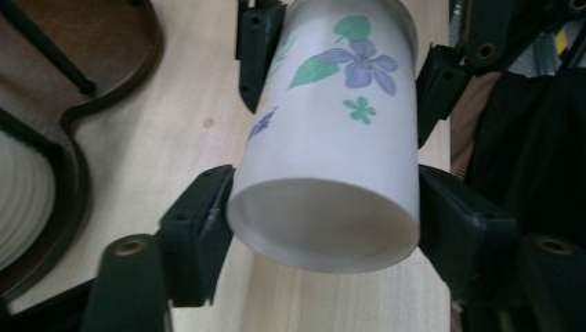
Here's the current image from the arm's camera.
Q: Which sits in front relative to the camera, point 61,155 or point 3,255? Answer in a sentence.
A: Point 3,255 is the nearer one.
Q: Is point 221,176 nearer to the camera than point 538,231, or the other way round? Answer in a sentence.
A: Point 221,176 is nearer the lens.
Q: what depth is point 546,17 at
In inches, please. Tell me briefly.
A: About 3.2 inches from the camera.
